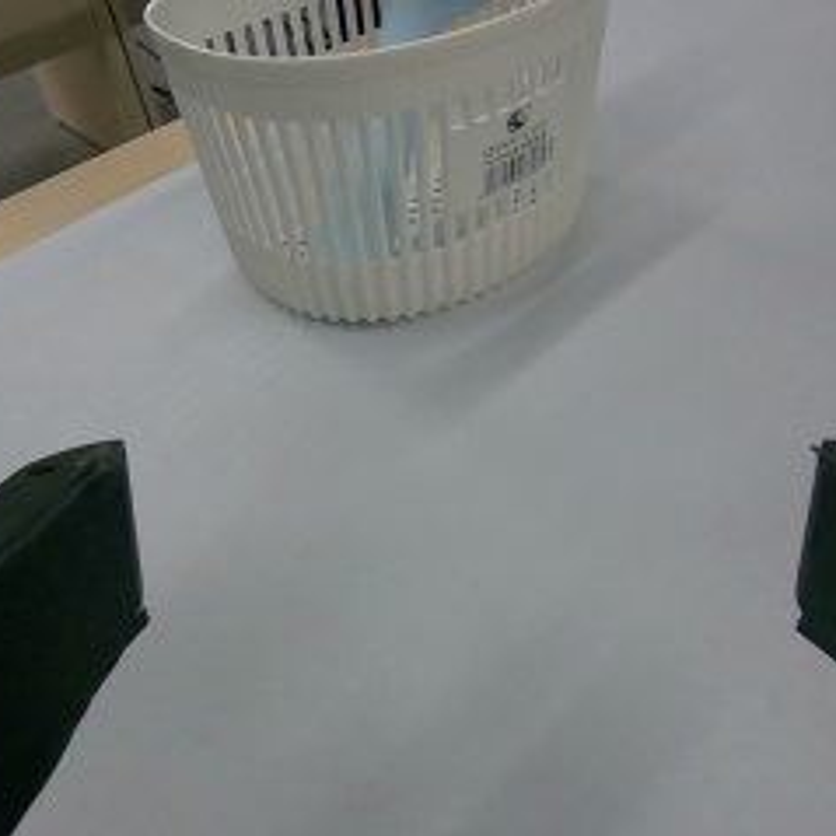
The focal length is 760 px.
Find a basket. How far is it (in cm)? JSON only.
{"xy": [404, 159], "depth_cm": 22.8}
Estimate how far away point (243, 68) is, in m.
0.213
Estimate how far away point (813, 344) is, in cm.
26.2
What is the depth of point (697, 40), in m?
0.439
